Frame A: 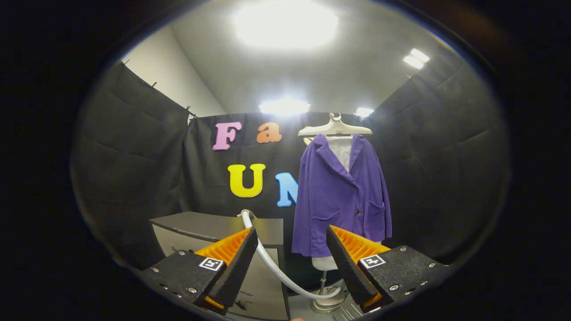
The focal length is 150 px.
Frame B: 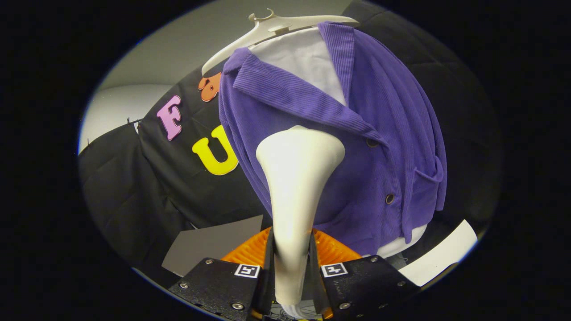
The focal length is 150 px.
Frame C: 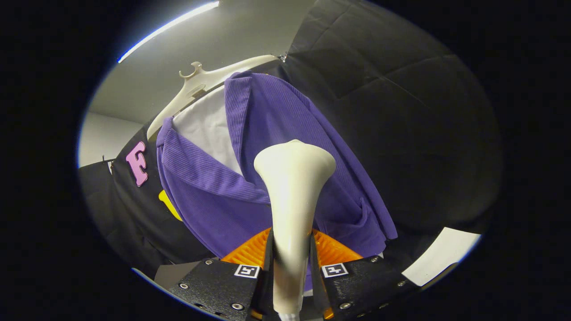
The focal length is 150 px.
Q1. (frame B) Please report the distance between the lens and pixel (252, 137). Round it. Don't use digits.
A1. twenty-two centimetres

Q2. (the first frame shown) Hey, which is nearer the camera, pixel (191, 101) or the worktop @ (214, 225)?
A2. the worktop @ (214, 225)

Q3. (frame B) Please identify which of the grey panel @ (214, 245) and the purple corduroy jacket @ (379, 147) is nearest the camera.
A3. the purple corduroy jacket

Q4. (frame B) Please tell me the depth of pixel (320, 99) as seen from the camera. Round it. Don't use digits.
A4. seventeen centimetres

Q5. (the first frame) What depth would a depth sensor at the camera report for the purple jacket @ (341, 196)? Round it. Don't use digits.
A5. fifty-six centimetres

